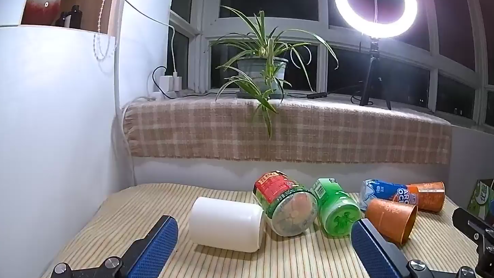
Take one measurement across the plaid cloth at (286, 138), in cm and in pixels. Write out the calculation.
Actual size ≈ 14.0 cm
Edge pixels: (286, 161), (288, 98)
Size in pixels = √((288 − 286)² + (161 − 98)²) = 63 px
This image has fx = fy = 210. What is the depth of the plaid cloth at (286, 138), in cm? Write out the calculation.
Distance from the camera = focal length × actual size / size in pixels = 210 × 14.0 / 63 = 46.7 cm
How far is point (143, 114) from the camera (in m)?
0.448
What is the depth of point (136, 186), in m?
0.457
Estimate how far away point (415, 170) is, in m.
0.484
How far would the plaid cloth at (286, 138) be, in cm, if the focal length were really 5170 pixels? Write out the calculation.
Distance from the camera = focal length × actual size / size in pixels = 5170 × 14.0 / 63 = 1148.9 cm
